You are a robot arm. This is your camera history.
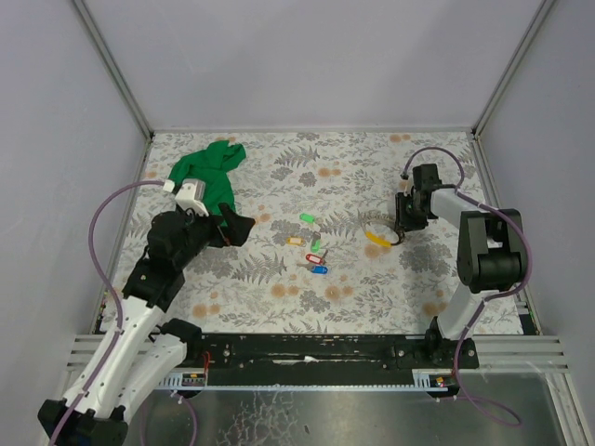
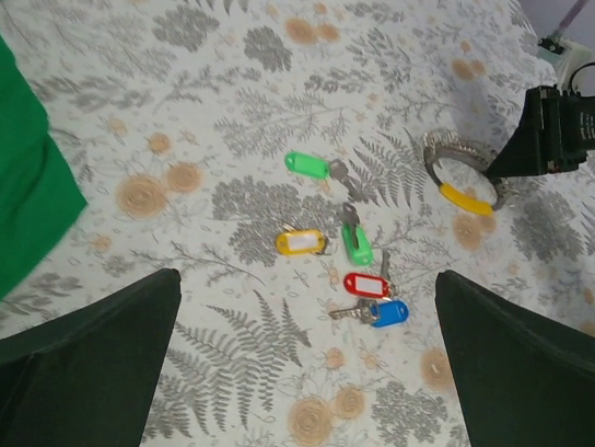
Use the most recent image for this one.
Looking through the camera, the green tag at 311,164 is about 44 centimeters away.
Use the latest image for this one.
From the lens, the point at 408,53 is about 58 centimeters away.
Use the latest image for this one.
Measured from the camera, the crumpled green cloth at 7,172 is 30 centimeters away.
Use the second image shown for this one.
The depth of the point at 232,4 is 48 centimeters.
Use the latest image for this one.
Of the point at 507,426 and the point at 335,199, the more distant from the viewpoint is the point at 335,199.
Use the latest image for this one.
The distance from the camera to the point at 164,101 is 40 centimeters.
